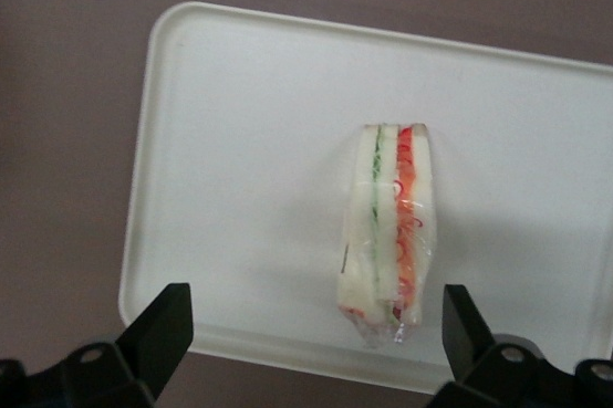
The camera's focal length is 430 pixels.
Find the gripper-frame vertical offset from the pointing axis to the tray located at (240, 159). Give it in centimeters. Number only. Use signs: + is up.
+1.9

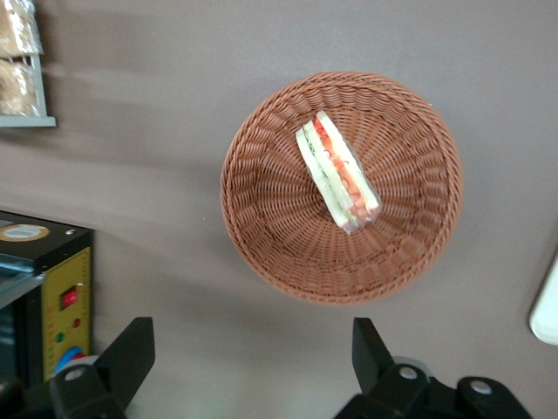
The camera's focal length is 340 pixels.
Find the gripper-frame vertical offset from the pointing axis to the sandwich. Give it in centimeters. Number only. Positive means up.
+6.3

